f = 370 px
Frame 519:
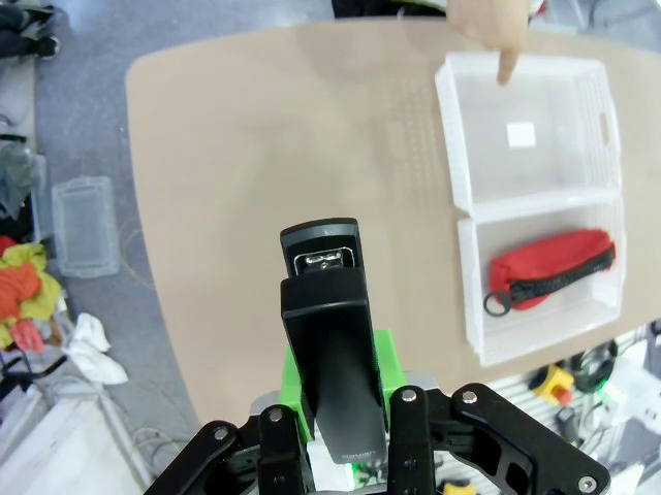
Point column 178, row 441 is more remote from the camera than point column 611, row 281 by 895mm.
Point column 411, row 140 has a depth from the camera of 494mm.
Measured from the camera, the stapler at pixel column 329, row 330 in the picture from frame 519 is 110mm away.
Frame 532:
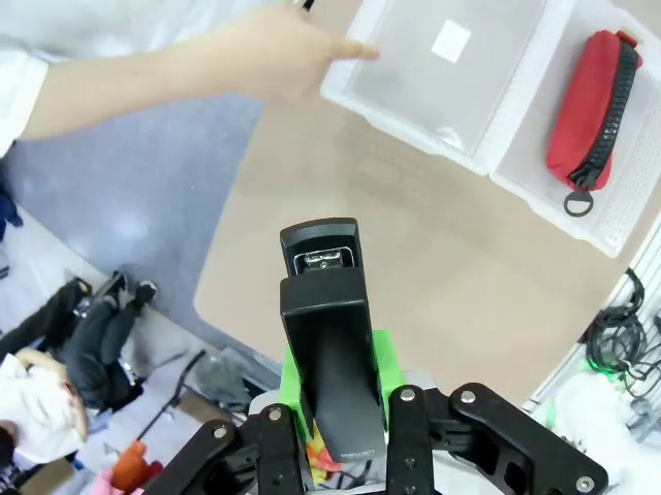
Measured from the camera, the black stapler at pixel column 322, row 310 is 109mm away.
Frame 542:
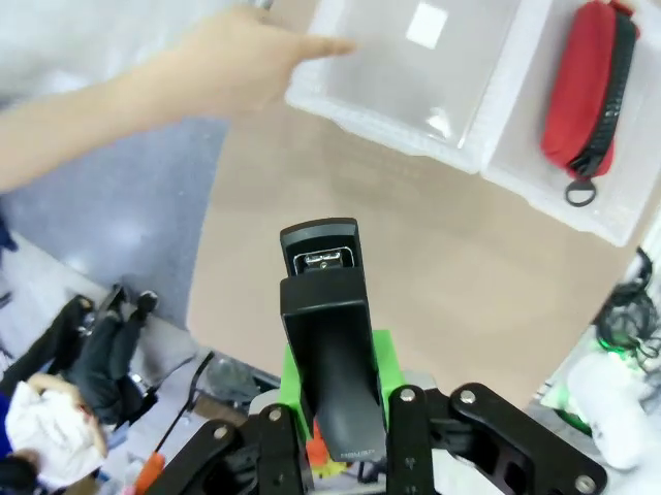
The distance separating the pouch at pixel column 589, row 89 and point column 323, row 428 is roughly 397mm.
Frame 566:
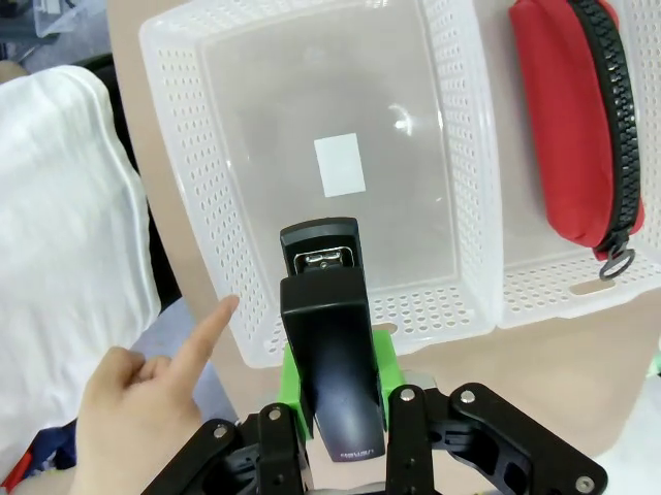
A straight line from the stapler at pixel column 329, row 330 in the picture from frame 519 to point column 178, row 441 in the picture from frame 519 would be 1629mm long.
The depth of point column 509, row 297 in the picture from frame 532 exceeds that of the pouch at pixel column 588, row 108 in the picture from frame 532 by 166mm.
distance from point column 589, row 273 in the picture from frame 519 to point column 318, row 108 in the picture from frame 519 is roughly 457mm
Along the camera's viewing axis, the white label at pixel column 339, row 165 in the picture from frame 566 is 301mm out.
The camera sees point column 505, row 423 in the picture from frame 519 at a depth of 86mm.
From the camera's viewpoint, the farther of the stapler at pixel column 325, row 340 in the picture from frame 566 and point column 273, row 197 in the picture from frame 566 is point column 273, row 197 in the picture from frame 566.
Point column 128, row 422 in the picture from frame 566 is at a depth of 183mm.
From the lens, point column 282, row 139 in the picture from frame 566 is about 293mm away.
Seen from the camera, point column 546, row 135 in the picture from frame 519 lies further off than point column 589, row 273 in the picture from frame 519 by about 77mm.
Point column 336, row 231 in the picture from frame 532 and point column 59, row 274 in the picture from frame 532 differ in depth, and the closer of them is point column 336, row 231 in the picture from frame 532.
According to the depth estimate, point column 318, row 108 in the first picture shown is 461mm from the camera.
